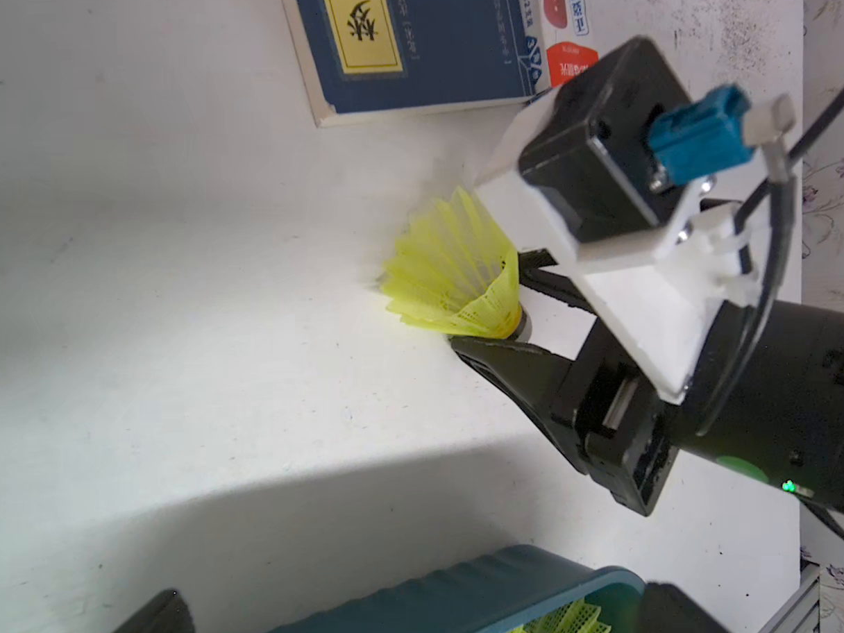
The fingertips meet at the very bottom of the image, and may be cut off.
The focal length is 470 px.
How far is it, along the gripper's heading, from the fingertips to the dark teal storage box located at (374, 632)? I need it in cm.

In the pointing direction, the distance still to close between the jaws and the dark teal storage box located at (374, 632) is 4.8 cm.

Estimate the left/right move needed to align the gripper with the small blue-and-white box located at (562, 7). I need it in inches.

The arm's lateral step to align the jaws with the small blue-and-white box located at (562, 7) is 3.0 in right.

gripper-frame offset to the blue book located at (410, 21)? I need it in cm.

Measured from the fingertips in the end effector's frame, the blue book located at (410, 21) lies 0.4 cm left, 11.4 cm up and 17.6 cm forward.

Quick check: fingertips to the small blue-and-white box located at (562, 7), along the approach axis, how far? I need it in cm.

The gripper's remaining advance to be level with the small blue-and-white box located at (562, 7) is 23.4 cm.

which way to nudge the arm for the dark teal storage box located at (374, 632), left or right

The side of the gripper that the dark teal storage box located at (374, 632) is on is the left.

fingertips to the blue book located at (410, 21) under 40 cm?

yes

